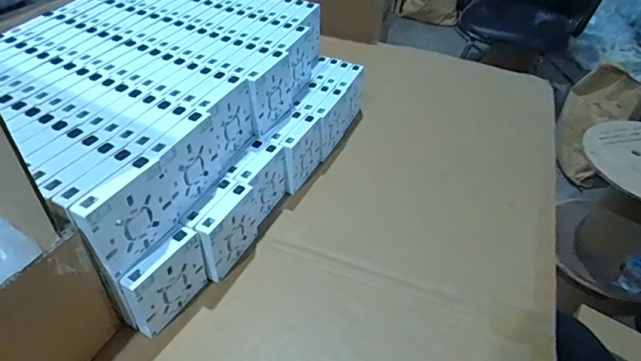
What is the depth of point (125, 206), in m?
0.389
